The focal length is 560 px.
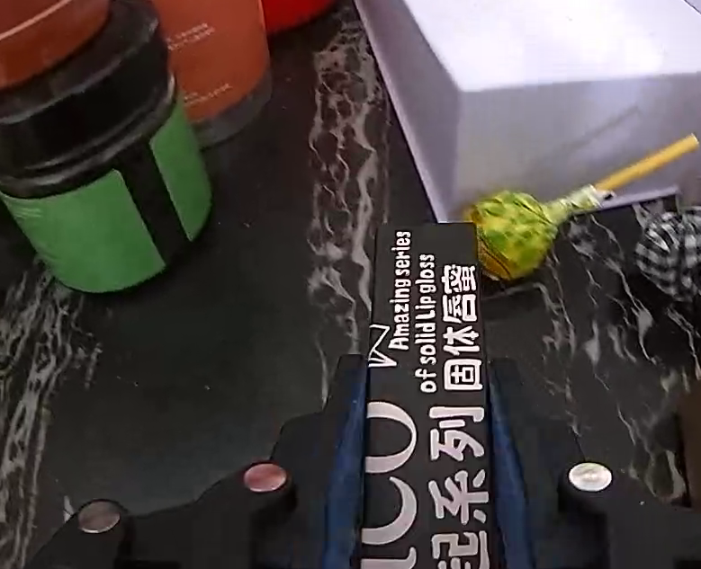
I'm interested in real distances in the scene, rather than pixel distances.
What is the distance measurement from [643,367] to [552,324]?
0.032 meters

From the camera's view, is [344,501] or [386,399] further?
[386,399]

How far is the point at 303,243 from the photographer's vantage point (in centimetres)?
18.9

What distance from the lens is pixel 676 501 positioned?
12.3 centimetres

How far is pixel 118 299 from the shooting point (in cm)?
18.1

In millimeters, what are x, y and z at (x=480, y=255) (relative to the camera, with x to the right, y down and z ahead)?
(39, -8, 161)

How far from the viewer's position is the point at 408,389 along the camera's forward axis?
0.111 m

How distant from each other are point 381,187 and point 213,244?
0.065 meters

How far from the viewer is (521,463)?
84 mm

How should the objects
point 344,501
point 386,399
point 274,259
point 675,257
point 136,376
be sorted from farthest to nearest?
point 274,259 > point 136,376 > point 675,257 > point 386,399 > point 344,501

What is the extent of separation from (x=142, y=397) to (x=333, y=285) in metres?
0.071

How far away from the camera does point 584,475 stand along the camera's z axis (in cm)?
7.6

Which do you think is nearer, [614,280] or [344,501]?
[344,501]

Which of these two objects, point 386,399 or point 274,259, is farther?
point 274,259

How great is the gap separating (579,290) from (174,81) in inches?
5.75

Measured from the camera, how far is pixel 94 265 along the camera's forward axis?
0.541 feet

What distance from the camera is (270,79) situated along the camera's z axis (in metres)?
0.239

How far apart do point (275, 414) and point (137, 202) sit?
0.074 metres

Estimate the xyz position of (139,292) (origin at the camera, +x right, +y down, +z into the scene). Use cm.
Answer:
(-7.3, 0.4, 18.2)

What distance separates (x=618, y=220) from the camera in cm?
18.2

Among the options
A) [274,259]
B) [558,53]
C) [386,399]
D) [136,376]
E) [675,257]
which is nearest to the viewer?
[386,399]

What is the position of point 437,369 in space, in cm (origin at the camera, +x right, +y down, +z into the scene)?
(1.8, 1.8, 11.3)

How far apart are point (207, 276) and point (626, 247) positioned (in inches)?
5.71
